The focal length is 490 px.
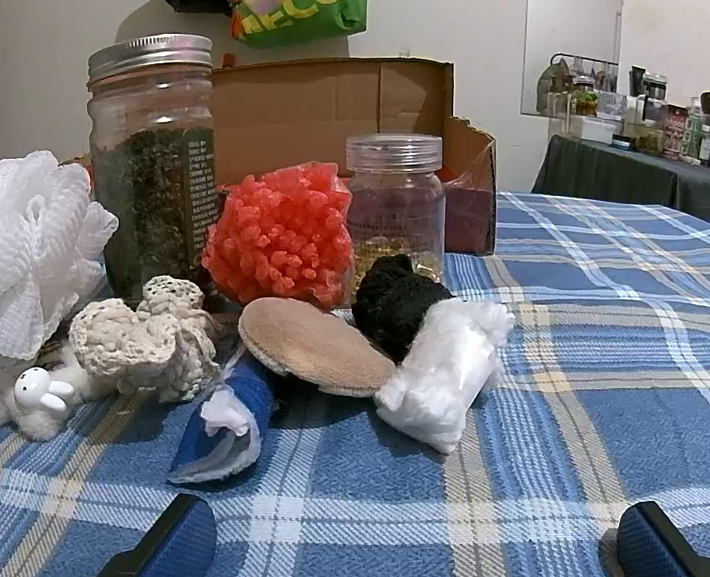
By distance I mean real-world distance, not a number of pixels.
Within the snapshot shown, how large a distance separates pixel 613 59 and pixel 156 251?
1.45 meters

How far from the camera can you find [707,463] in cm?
11.1

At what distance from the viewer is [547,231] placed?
1.148ft

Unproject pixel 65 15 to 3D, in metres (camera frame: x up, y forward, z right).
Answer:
(0.922, 1.197, -0.956)

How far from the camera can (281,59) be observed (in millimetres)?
1255

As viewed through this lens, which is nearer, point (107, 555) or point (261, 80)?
point (107, 555)

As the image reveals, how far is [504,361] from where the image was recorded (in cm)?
17.4

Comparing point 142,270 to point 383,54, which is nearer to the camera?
point 142,270

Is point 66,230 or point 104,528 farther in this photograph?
point 66,230

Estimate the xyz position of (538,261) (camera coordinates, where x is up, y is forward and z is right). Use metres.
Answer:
(0.019, 0.286, 0.112)

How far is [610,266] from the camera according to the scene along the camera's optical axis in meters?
0.28

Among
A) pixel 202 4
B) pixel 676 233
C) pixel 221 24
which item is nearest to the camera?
pixel 676 233

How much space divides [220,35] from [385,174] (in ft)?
4.31

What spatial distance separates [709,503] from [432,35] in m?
1.36

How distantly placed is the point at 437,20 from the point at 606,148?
583mm

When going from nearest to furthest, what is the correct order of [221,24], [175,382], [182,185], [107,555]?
[107,555], [175,382], [182,185], [221,24]

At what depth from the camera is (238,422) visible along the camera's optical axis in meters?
0.11

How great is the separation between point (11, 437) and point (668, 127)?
54.29 inches

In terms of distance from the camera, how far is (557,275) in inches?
10.30

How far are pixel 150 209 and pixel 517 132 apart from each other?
4.269 feet

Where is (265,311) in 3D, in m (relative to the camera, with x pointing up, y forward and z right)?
(-0.007, 0.151, -0.028)

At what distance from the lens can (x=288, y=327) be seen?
0.14 meters

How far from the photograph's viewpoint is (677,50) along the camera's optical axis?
1141 millimetres
